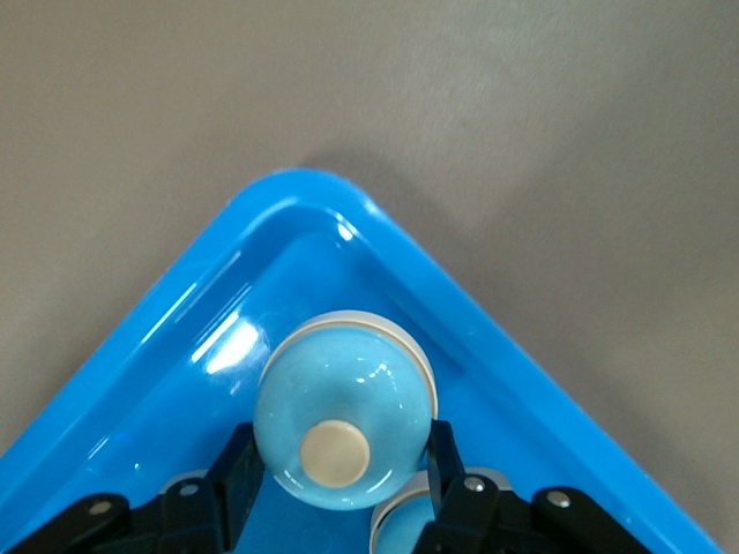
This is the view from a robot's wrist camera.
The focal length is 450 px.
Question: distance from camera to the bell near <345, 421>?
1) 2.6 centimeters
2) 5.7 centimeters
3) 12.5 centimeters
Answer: 3)

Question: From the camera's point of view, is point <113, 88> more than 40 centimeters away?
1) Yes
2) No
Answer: 2)

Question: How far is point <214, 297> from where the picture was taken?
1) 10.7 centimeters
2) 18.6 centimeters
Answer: 2)

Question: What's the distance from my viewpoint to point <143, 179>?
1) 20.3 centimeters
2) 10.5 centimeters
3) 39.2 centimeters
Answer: 1)

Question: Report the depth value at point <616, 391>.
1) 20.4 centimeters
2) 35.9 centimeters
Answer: 1)

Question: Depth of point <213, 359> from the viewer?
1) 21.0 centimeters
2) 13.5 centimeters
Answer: 1)

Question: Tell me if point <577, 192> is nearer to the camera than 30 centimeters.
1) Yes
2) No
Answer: 1)

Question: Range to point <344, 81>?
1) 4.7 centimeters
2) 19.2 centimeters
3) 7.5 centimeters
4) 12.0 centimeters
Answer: 2)

